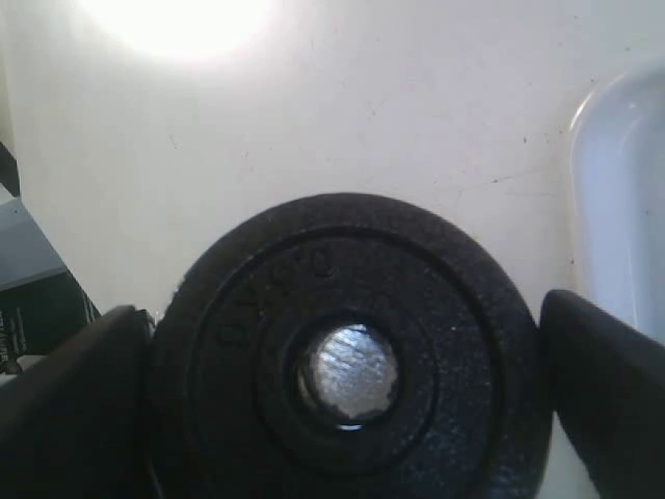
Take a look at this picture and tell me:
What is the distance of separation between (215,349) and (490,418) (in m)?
0.05

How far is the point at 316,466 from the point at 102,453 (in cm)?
3.4

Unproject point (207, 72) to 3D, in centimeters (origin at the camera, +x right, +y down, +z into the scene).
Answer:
(-8.8, -10.9, 36.6)

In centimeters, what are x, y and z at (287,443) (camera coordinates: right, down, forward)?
(-0.7, 3.7, 8.7)

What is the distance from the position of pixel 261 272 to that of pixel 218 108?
0.28m

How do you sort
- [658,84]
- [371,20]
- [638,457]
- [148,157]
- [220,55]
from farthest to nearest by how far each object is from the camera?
[148,157] > [220,55] > [371,20] > [658,84] > [638,457]

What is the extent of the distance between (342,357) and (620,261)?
0.13m

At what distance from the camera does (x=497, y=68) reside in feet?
0.69

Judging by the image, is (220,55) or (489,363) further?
(220,55)

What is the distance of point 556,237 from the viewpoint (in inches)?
7.73

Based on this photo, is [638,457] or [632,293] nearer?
[638,457]

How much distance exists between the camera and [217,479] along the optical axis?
8.5 cm

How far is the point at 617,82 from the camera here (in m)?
0.17

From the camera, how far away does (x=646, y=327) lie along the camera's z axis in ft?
0.58

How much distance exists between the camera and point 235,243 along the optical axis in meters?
0.10

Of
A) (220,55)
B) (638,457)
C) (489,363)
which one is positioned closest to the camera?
(638,457)

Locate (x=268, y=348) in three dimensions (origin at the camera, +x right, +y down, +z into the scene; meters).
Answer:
(-0.011, 0.022, 0.092)

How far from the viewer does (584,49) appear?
0.598 feet

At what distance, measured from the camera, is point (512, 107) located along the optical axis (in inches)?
8.13

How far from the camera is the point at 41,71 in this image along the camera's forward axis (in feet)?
2.12

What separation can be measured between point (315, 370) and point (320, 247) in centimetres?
2.3

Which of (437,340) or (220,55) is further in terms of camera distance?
(220,55)

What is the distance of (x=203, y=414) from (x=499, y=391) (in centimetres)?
5.2
